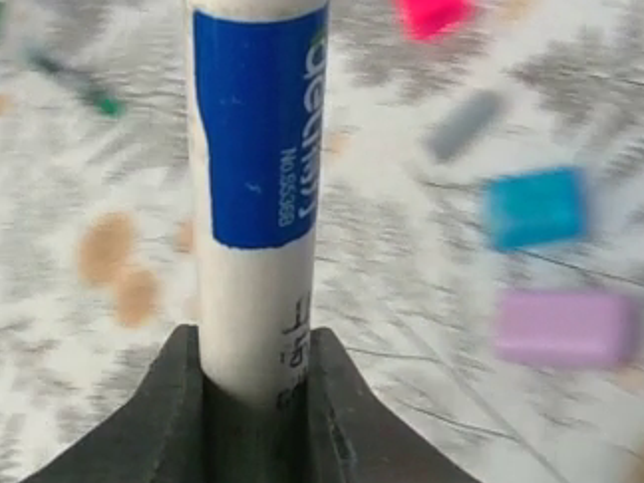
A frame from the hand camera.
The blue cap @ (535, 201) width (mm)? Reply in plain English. About 32 mm across.
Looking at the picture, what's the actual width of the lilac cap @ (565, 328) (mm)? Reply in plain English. Maybe 23 mm.
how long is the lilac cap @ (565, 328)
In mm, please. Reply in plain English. I'd guess 41 mm.
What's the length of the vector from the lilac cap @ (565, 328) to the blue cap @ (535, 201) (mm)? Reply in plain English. Estimated: 48 mm.
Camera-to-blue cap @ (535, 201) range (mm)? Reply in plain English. 286 mm or so.
